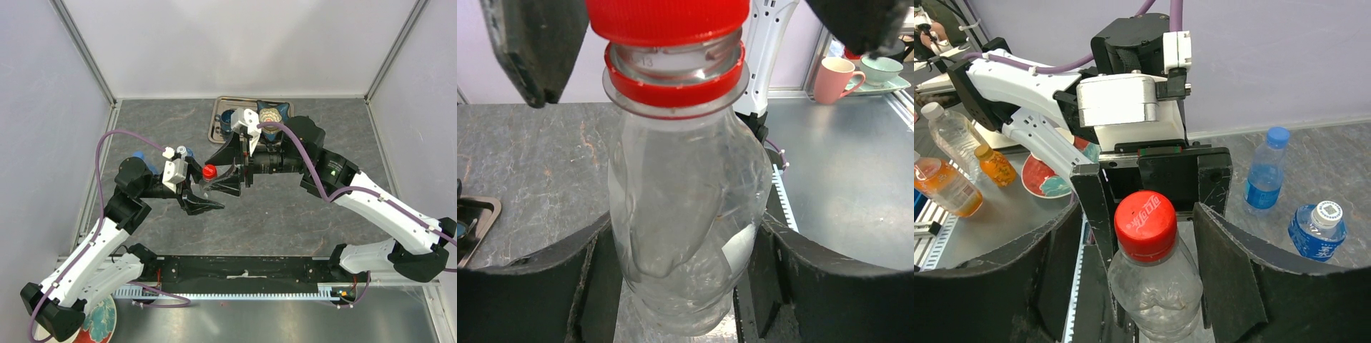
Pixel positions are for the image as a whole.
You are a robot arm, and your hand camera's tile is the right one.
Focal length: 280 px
Q: Distance from point (x=1137, y=129) to the white-capped bottle at (x=1316, y=228)?
a) 0.09 meters b) 0.17 meters c) 0.60 meters d) 0.32 meters
A: d
Q: Give me the depth of the white-capped bottle at (x=1316, y=228).
a) 0.76 meters b) 0.37 meters
A: b
Q: Of the blue-capped bottle at (x=1264, y=178) and point (x=1329, y=283), which lies nearer to the camera?
a) point (x=1329, y=283) b) the blue-capped bottle at (x=1264, y=178)
A: a
Q: Work out how far point (x=1231, y=272) is from the camera's viewpoint.
a) 0.15 meters b) 0.09 meters c) 0.05 meters d) 0.03 meters
A: b
Q: Tell me how far into the scene point (x=992, y=214) sits, measured from the camera.
a) 0.70 meters b) 1.01 meters
A: a
